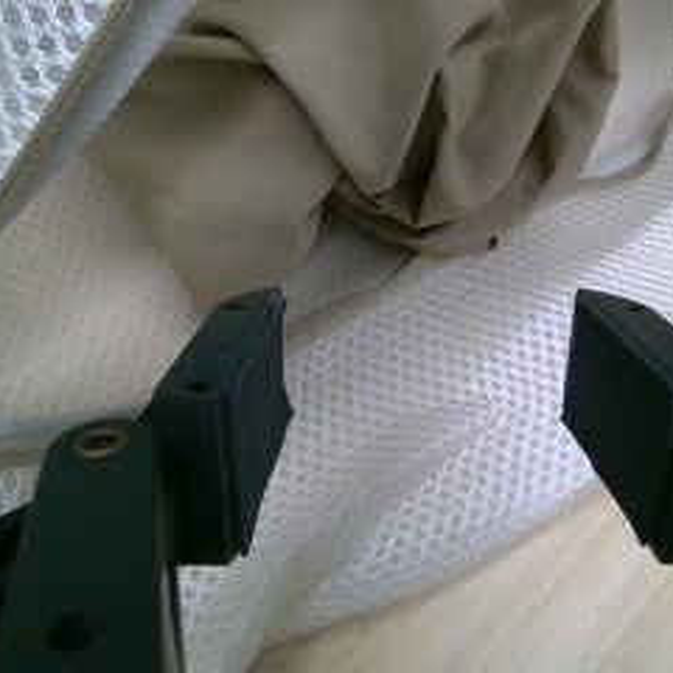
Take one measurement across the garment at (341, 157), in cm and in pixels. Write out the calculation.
Real size: about 12.9 cm
Edges: (88, 157), (584, 157)
Size in the image = 584 - 88 = 496 px
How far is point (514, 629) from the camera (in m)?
0.149
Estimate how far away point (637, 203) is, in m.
0.204
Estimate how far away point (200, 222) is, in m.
0.144
